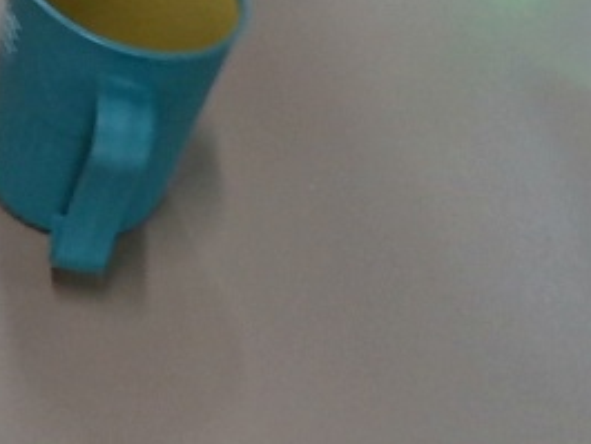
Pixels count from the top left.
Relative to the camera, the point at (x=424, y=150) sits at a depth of 17.9 inches.
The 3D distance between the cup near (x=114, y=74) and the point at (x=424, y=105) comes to 10.0 inches.
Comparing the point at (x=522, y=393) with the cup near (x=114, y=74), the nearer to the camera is the cup near (x=114, y=74).
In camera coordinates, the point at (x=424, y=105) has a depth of 19.0 inches.
